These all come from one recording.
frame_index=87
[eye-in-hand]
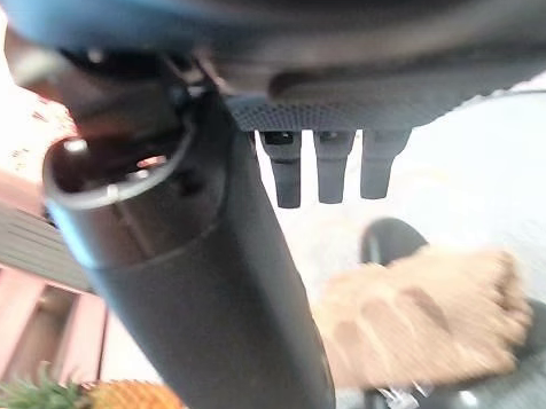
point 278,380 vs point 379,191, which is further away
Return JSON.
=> {"answer": "point 379,191"}
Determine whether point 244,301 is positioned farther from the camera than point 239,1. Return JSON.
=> {"answer": true}
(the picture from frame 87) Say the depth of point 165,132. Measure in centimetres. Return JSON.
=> {"answer_cm": 6.3}
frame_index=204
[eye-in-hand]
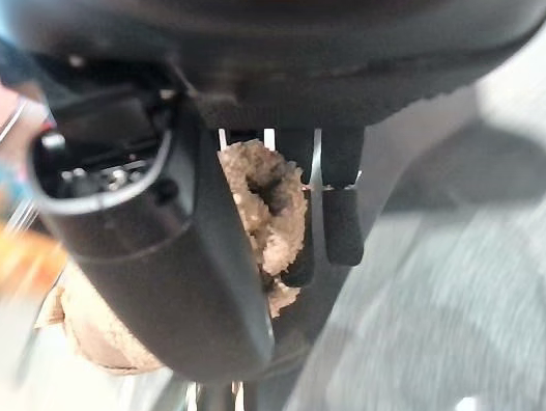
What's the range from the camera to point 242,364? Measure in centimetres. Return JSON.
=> {"answer_cm": 8.5}
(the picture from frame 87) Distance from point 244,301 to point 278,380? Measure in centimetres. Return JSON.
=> {"answer_cm": 2.9}
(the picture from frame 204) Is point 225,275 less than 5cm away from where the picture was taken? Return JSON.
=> {"answer": false}
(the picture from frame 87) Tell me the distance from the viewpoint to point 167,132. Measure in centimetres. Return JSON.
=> {"answer_cm": 6.3}
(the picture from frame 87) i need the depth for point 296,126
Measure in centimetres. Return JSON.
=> {"answer_cm": 8.2}
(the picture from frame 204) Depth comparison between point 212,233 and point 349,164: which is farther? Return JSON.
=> {"answer": "point 349,164"}
